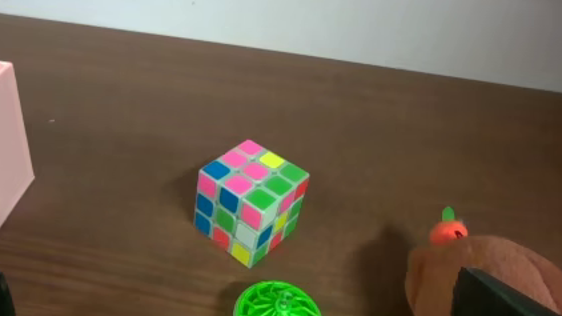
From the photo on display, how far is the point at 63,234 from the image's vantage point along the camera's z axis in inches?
11.47

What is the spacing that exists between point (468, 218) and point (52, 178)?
352 millimetres

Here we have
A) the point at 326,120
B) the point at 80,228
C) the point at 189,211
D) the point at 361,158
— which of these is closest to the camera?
the point at 80,228

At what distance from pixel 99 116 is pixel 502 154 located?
42.4 cm

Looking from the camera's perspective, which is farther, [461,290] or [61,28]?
[61,28]

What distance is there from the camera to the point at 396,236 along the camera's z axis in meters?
0.36

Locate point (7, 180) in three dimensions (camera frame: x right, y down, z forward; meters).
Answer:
(-0.192, 0.016, 0.281)

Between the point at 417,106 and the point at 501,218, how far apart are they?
7.36 inches

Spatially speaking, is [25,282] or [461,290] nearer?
[461,290]

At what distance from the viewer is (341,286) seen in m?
0.31

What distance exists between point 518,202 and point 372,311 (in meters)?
0.21

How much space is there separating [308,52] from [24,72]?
1.210 feet

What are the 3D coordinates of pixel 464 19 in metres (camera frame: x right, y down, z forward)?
(0.238, -0.183, 0.595)

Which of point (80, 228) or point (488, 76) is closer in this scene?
point (80, 228)

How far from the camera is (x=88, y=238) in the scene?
0.962ft

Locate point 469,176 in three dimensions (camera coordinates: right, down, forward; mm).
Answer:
(181, 17, 449)

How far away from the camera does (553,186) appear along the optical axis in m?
0.47

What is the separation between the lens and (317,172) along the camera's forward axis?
1.333ft

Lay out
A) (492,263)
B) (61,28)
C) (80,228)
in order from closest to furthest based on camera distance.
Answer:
(492,263) < (80,228) < (61,28)

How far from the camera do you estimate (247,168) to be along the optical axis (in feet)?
0.98

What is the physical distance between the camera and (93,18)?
565 millimetres

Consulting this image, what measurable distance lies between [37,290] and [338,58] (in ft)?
1.60

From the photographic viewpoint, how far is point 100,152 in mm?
365
